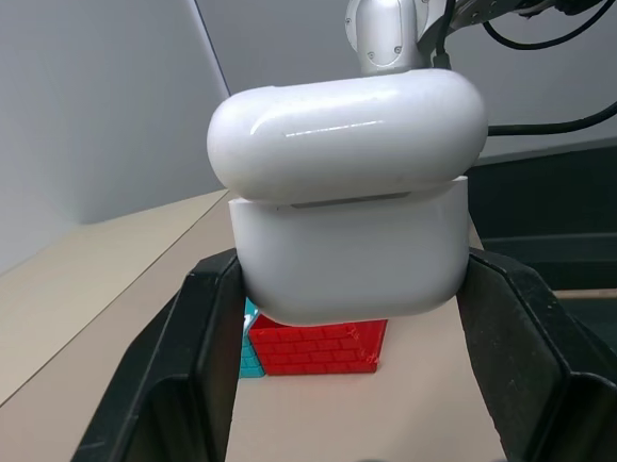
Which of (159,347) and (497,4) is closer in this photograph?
(159,347)

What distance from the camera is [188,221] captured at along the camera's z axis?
65.5 centimetres

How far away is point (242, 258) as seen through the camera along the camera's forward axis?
88mm

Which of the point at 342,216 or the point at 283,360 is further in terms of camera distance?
the point at 283,360

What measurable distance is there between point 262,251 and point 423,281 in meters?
0.033

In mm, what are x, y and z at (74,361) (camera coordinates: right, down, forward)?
(-200, 112, 354)

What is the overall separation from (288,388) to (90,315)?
0.292 m

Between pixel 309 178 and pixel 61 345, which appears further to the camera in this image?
pixel 61 345

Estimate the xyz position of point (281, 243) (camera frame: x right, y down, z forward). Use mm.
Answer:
(-5, 2, 84)

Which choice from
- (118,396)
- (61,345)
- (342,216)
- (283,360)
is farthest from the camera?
(61,345)

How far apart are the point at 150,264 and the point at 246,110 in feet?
1.637

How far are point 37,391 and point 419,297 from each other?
1.172ft

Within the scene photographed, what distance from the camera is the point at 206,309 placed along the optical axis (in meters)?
0.070

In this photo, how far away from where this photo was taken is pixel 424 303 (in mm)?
87

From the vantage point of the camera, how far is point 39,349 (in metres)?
0.397

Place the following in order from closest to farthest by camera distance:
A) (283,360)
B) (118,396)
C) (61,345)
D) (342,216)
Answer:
(118,396)
(342,216)
(283,360)
(61,345)

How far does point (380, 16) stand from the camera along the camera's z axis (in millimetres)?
304

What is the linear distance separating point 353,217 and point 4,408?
36.8cm

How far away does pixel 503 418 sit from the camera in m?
0.072

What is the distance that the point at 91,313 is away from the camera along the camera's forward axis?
44.1 centimetres

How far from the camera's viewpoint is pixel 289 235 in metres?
0.083

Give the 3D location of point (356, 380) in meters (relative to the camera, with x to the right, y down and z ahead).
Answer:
(0.026, 0.082, 0.227)

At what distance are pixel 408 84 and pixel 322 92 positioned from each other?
15 millimetres
